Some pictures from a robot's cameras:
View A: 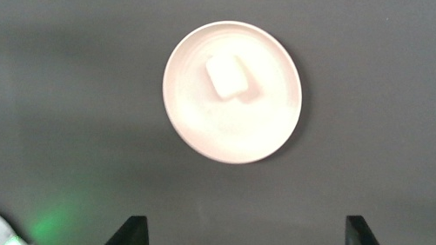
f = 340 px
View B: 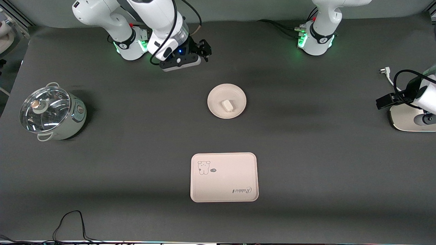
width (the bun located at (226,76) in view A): 48mm.
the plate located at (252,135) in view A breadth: 198mm.
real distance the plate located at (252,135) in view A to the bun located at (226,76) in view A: 97mm.
